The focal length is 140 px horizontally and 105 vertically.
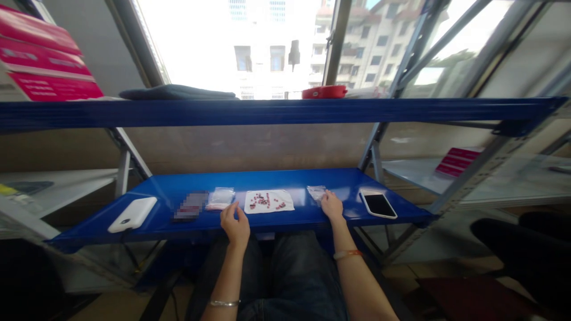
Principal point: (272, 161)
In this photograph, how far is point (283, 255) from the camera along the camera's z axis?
455 millimetres

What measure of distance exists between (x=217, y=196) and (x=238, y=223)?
215 millimetres

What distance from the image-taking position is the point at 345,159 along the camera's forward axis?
1.12 m

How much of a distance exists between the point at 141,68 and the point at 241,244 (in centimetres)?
100.2

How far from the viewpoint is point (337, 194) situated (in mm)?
866

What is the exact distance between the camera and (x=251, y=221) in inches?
17.93

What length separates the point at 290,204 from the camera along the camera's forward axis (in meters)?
0.51

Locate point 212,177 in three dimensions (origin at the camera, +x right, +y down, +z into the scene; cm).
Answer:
(-43.0, 15.4, 101.6)

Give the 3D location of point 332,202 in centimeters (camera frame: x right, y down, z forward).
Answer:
(19.5, 17.5, 46.2)

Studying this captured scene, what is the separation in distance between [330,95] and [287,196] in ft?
1.48

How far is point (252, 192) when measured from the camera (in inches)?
22.45

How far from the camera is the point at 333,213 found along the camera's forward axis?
412 mm

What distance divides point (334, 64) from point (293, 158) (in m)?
0.71

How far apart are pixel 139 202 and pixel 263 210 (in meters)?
0.42

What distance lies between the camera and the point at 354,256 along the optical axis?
0.31m

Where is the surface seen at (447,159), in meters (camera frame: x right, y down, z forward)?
(0.737, -0.011, 0.602)

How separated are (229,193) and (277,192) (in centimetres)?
18.7

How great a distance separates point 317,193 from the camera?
55.0 cm
